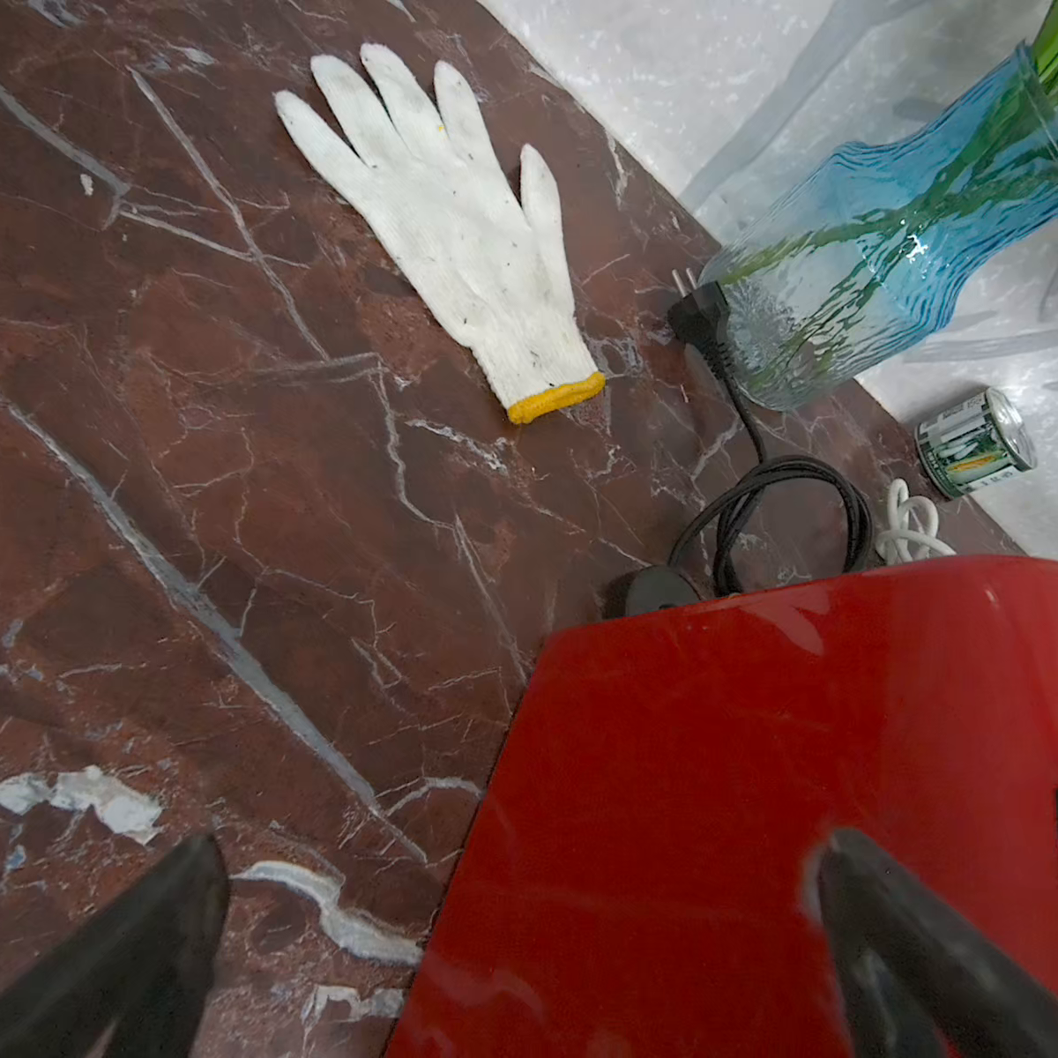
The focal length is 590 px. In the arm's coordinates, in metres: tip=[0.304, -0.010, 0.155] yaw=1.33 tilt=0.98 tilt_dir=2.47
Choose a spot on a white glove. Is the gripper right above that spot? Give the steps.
White glove: pixel (480, 248)
Spot straight below the gripper: (305, 818)
Error right in the picture ≈ 0.053 m
Error up in the picture ≈ 0.260 m
Picture right, in the arm's axes = (cos(yaw), sin(yaw)) = (cos(1.33), sin(1.33)) = (0.238, 0.971)
Picture up, in the arm's axes = (-sin(yaw), cos(yaw)) = (-0.971, 0.238)
Move = error right * picture right + error up * picture up = 0.053 * (0.238, 0.971) + 0.260 * (-0.971, 0.238) = (-0.240, 0.113) m
Goal = tip + move = (0.304, -0.010) + (-0.240, 0.113) = (0.064, 0.103) m
Distance to move = sqrt((-0.240)^2 + 0.113^2) = 0.265 m
Lined up (within 0.02 m)? 0.265 >= 0.02, so no
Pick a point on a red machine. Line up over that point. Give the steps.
Red machine: pixel (967, 707)
Spot straight below the gripper: (305, 818)
Error right in the picture ≈ 0.096 m
Error up in the picture ≈ 0.025 m
Picture right, in the arm's axes = (cos(yaw), sin(yaw)) = (cos(1.33), sin(1.33)) = (0.238, 0.971)
Picture up, in the arm's axes = (-sin(yaw), cos(yaw)) = (-0.971, 0.238)
Move = error right * picture right + error up * picture up = 0.096 * (0.238, 0.971) + 0.025 * (-0.971, 0.238) = (-0.001, 0.099) m
Goal = tip + move = (0.304, -0.010) + (-0.001, 0.099) = (0.303, 0.089) m
Distance to move = sqrt((-0.001)^2 + 0.099^2) = 0.099 m
Lined up before the move (within 0.02 m)? 0.099 >= 0.02, so no
